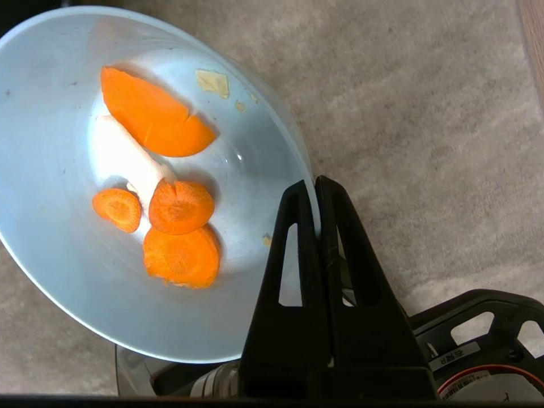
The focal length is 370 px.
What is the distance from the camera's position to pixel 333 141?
750mm

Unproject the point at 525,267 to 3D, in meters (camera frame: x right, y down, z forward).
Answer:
(0.582, 0.145, 0.812)

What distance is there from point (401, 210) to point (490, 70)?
0.32 m

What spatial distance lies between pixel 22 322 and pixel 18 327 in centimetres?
2.2

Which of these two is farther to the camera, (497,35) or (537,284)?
(537,284)

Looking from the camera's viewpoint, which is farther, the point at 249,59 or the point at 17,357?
the point at 17,357

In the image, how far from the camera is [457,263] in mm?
819

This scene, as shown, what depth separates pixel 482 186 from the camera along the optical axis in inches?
29.93

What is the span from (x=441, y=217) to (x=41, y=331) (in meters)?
1.01

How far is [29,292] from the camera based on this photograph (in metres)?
0.90

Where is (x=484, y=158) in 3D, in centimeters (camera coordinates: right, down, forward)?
(44.2, -9.3, 74.2)

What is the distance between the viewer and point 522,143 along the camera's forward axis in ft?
2.39

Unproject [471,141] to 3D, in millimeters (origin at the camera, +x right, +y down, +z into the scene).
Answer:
(409, -128, 732)

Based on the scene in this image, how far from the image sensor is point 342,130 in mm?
742

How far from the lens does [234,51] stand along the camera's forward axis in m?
0.70

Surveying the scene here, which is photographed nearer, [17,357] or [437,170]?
[437,170]

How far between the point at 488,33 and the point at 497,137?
201 millimetres

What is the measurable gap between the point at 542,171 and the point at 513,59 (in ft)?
0.79

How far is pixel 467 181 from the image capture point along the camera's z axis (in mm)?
759

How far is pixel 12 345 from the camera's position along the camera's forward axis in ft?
3.14

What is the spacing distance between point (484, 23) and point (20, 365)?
1.35m
